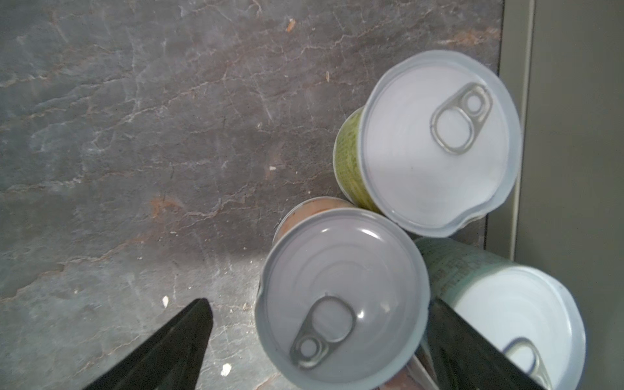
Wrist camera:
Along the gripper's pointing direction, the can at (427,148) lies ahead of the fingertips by three centimetres.
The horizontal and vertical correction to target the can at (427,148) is five centimetres right and six centimetres up.
